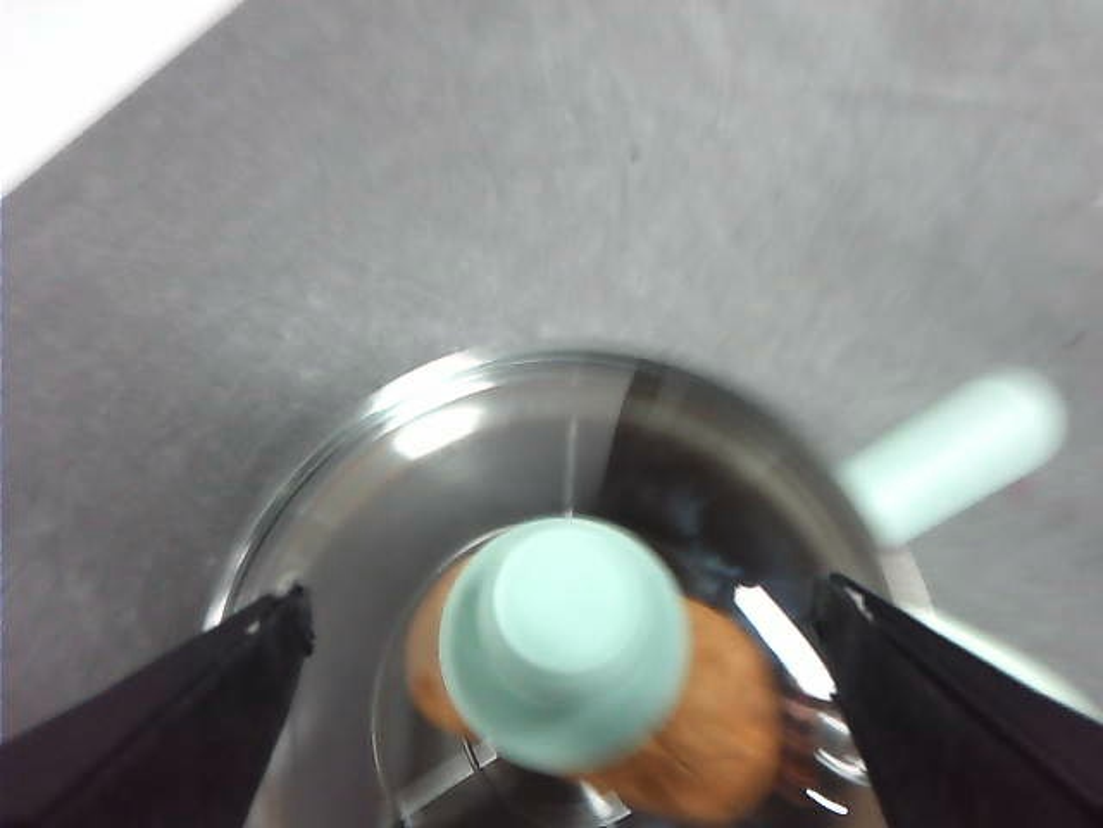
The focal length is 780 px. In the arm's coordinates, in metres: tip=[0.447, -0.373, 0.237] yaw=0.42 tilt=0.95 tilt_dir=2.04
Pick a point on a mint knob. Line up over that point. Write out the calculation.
Mint knob: at (566, 640)
Where the gripper would land: (575, 630)
Gap right in the image ≈ -0.002 m
Gap up in the image ≈ -0.002 m
Image right, in the arm's axes = (cos(yaw), sin(yaw)) = (cos(0.42), sin(0.42)) = (0.913, 0.408)
Image up, in the arm's axes = (-sin(yaw), cos(yaw)) = (-0.408, 0.913)
Move = gap right · image right + gap up · image up = -0.002 · (0.913, 0.408) + (-0.002) · (-0.408, 0.913) = (-0.001, -0.003) m
New position = tip + move = (0.447, -0.373) + (-0.001, -0.003) = (0.446, -0.376) m
Distance to move = √((-0.001)² + (-0.003)²) = 0.003 m
Lined up before moving (within 0.02 m)? 0.003 < 0.02, so yes
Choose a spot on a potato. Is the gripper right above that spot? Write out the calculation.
Potato: at (690, 727)
Where the gripper would land: (575, 630)
Gap right in the image ≈ 0.022 m
Gap up in the image ≈ -0.005 m
Image right, in the arm's axes = (cos(yaw), sin(yaw)) = (cos(0.42), sin(0.42)) = (0.913, 0.408)
Image up, in the arm's axes = (-sin(yaw), cos(yaw)) = (-0.408, 0.913)
Move = gap right · image right + gap up · image up = 0.022 · (0.913, 0.408) + (-0.005) · (-0.408, 0.913) = (0.022, 0.004) m
New position = tip + move = (0.447, -0.373) + (0.022, 0.004) = (0.469, -0.369) m
Distance to move = √(0.022² + 0.004²) = 0.022 m
Lined up (within 0.02 m)? 0.022 ≥ 0.02, so no
